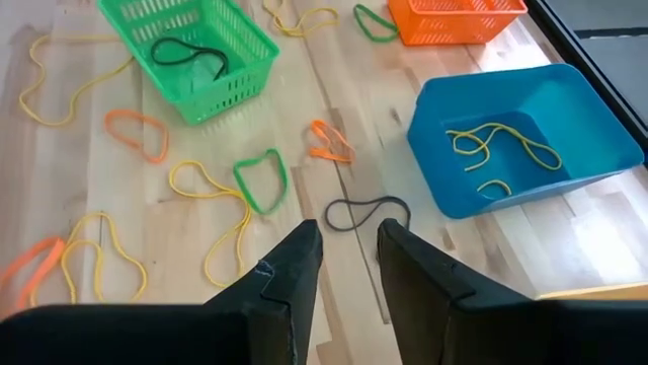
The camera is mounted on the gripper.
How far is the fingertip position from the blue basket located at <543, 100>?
37.0 centimeters
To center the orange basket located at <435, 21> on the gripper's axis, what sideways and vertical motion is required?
right by 12.1 centimeters, up by 9.3 centimeters
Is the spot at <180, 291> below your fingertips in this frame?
yes
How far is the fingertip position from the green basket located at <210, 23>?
36.9 centimeters
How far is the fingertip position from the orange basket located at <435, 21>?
36.0 centimeters
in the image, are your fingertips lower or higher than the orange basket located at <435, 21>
lower
